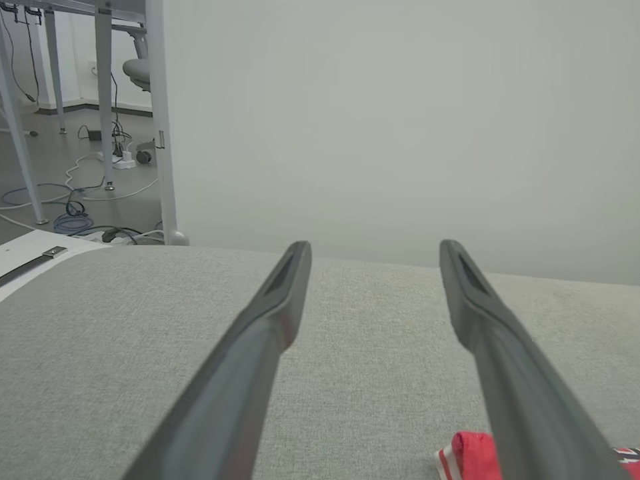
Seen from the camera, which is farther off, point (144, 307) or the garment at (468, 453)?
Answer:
Point (144, 307), by depth.
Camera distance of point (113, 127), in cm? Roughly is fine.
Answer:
Depth: 229cm.
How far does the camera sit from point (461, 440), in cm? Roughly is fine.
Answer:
The camera is 21cm from point (461, 440).
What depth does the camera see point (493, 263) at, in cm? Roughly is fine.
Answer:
Depth: 73cm.
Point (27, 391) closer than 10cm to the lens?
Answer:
No
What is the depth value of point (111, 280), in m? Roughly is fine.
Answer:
The camera is 0.41m from point (111, 280).
